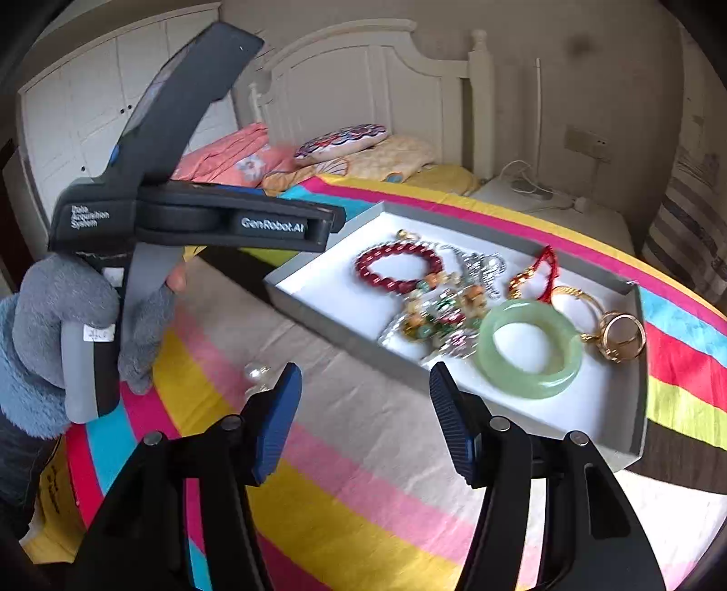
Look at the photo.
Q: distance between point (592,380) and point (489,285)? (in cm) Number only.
11.9
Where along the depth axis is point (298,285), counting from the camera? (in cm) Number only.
25.0
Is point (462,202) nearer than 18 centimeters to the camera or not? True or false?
False.
